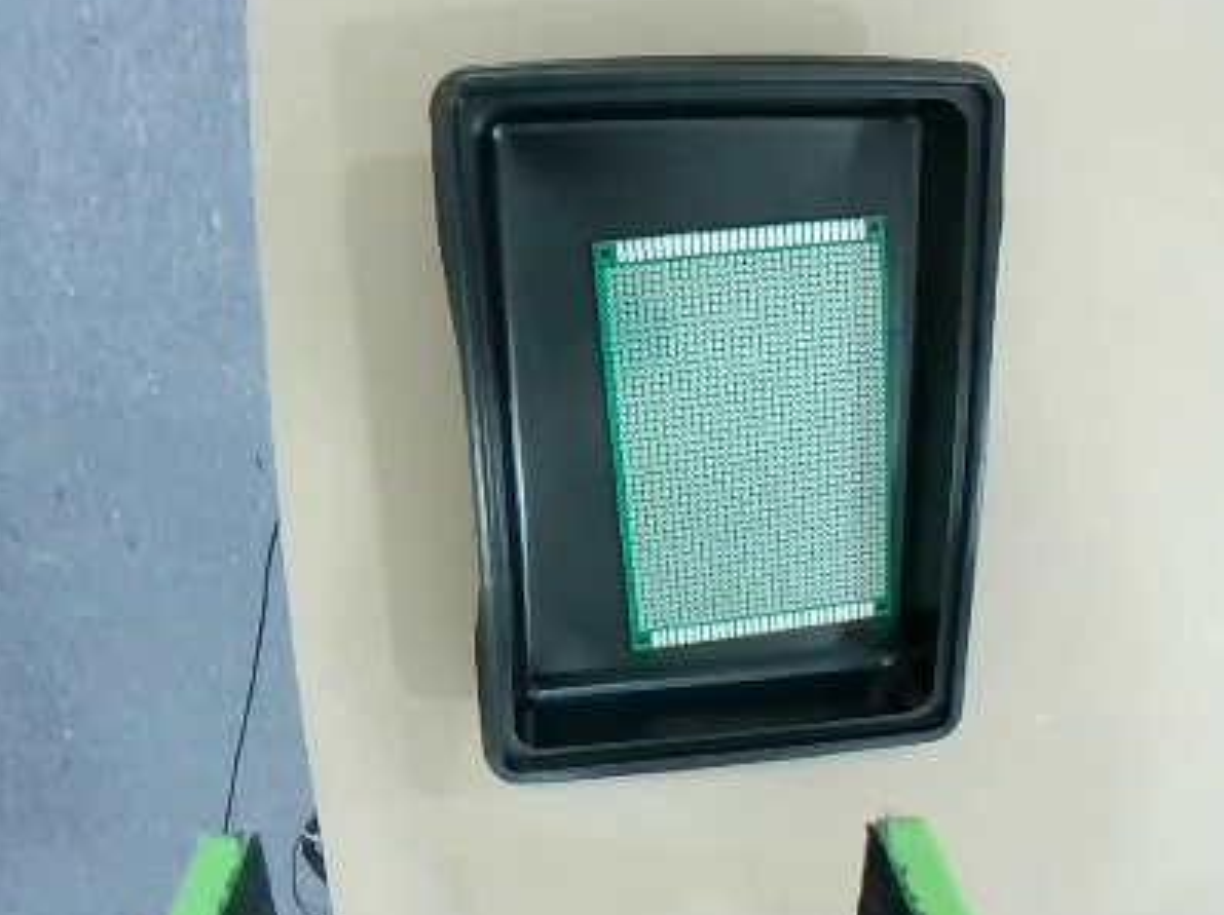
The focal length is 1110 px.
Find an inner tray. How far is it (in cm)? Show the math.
Pixel: (562, 155)
Opposite edges: (471, 426), (984, 385)
Span in the image = √((984 − 471)² + (426 − 385)²) = 515 px
Physical span ≈ 13.2 cm
Depth = focal length × physical span / span in the image = 1110 × 13.2 / 515 = 28.5 cm
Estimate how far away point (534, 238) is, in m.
0.279
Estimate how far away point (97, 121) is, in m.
1.045
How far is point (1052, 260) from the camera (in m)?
0.297
